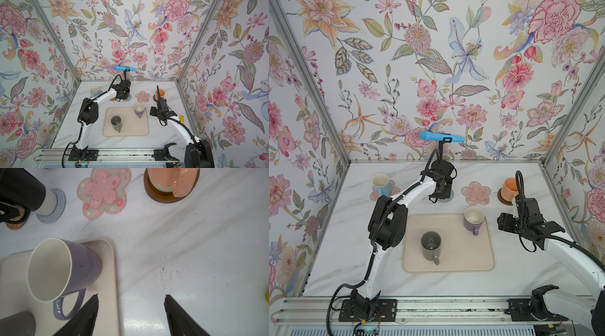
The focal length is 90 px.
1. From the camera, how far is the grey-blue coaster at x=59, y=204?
~26.7 cm
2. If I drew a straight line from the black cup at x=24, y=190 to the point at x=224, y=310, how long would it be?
~43.2 cm
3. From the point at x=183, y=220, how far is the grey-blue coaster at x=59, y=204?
~32.5 cm
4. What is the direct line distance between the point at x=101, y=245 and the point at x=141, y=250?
~9.3 cm
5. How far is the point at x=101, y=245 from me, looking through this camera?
~21.7 cm
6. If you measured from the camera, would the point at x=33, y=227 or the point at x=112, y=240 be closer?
the point at x=112, y=240
